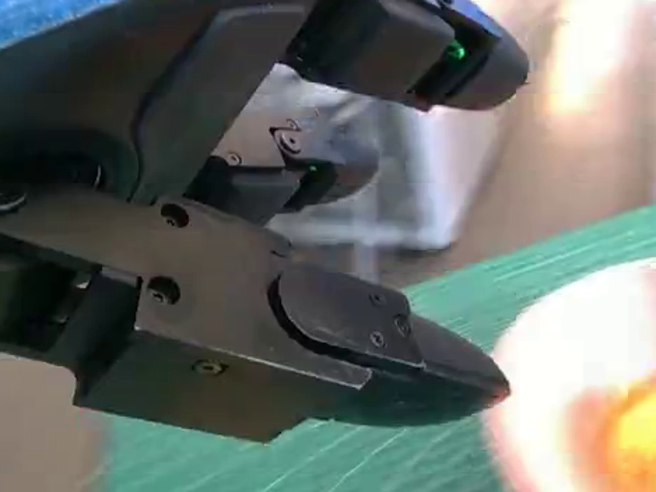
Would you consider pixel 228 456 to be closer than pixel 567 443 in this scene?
No

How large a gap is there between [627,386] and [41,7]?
0.321m

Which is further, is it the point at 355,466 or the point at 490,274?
the point at 490,274

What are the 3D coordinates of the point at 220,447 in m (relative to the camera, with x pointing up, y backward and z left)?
(-0.142, -0.385, 0.076)

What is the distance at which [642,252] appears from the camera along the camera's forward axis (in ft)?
1.520

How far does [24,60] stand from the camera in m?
0.051

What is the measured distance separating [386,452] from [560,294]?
145 mm

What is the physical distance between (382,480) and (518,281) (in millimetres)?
213

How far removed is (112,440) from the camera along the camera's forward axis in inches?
16.20

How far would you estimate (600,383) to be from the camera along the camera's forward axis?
0.296 meters

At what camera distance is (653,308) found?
31.4cm

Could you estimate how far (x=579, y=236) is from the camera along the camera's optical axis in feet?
1.652

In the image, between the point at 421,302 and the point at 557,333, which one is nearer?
the point at 557,333

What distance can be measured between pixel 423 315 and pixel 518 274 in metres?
0.092

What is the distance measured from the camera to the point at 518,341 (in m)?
0.282

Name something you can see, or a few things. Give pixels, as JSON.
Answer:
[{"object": "bowl", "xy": [628, 422]}]

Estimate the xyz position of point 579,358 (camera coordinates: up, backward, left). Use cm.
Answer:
(-5.9, -29.7, -13.1)

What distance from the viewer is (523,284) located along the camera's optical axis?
464 millimetres
